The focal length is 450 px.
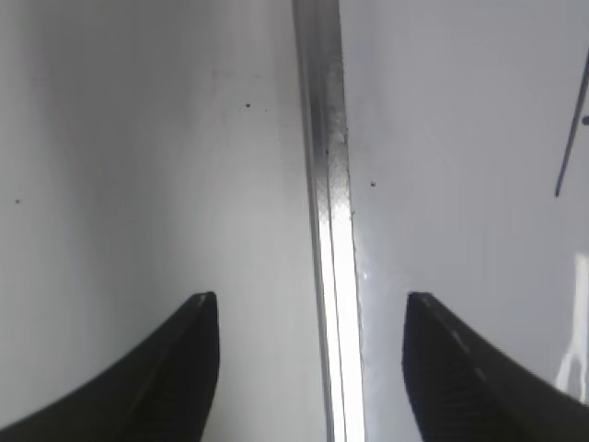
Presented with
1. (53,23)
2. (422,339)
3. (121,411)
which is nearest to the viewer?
(121,411)

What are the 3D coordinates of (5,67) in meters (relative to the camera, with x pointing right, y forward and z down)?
(-0.132, 0.208, -0.063)

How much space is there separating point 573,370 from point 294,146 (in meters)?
0.199

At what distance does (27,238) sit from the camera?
222 mm

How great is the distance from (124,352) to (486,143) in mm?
212

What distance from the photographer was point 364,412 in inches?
9.80

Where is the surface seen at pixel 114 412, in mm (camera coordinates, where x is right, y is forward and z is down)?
(-27, 68, 31)

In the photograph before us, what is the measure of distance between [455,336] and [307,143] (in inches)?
5.69

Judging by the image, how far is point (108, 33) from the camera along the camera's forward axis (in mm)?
208

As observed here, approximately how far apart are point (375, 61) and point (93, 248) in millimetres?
164

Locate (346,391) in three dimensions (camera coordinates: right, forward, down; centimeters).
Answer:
(2.8, 24.4, 10.0)

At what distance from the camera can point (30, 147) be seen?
215 millimetres

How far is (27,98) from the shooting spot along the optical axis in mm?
211

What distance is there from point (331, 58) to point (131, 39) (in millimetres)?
93

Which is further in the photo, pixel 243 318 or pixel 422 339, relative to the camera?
pixel 243 318

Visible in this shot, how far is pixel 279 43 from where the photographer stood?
0.214m

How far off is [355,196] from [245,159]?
0.058 metres

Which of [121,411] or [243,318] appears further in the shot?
[243,318]

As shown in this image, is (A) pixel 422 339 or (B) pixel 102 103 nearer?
(A) pixel 422 339

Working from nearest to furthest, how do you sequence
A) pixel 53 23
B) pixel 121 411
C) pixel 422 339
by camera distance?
pixel 121 411 → pixel 422 339 → pixel 53 23

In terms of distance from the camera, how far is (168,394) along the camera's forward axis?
82mm

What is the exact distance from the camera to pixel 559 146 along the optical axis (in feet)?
0.747

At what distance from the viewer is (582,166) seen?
23.1 cm
